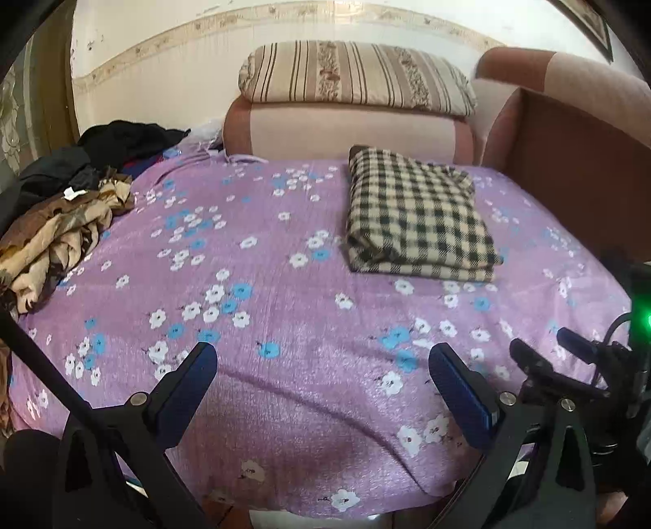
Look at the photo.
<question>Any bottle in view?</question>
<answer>no</answer>
<question>What's the depth of the surface at (242, 459) in this frame?</question>
<answer>14.3 cm</answer>
<question>Point to the striped pillow. If it isn't there, say 'n/a'.</question>
<answer>(353, 77)</answer>
<question>Report the depth value at the surface at (248, 79).</question>
<answer>54.0 cm</answer>
<question>Need to know the nearer one: the purple flowered sheet @ (284, 334) or the surface at (263, 429). If it isn't there, say 'n/a'.</question>
<answer>the surface at (263, 429)</answer>
